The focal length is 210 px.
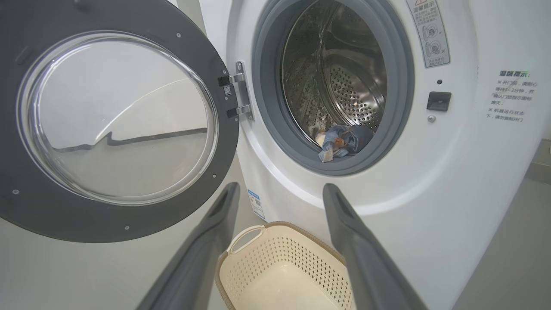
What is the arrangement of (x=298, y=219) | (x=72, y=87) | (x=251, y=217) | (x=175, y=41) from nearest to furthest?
(x=72, y=87) → (x=175, y=41) → (x=298, y=219) → (x=251, y=217)

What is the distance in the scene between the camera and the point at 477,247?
26.5 cm

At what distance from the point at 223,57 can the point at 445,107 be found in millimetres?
455

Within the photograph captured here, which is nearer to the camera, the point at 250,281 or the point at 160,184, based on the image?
the point at 160,184

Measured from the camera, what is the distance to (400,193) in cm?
32.5

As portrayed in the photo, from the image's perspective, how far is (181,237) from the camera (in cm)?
78.0

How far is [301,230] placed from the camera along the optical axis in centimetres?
53.5

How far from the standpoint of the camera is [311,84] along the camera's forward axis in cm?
72.6

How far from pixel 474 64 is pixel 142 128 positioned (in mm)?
530

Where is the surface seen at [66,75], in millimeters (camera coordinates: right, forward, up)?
(-360, 350, 167)

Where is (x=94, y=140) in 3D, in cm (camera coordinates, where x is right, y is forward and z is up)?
(-34.7, 39.7, 6.1)

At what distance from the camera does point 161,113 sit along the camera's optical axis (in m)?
0.442

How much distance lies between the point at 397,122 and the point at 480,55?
0.112m

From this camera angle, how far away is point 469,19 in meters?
0.188

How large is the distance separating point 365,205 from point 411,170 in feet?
0.377

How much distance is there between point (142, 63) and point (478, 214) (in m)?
0.586

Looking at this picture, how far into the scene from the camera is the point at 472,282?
0.293 m

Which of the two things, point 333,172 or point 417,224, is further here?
point 333,172

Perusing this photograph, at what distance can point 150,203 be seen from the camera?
1.607 feet

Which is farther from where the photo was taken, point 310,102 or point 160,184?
point 310,102

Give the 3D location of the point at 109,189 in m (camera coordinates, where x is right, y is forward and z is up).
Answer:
(-0.347, 0.437, -0.036)

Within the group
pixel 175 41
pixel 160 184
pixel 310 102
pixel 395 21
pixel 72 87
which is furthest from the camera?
pixel 310 102
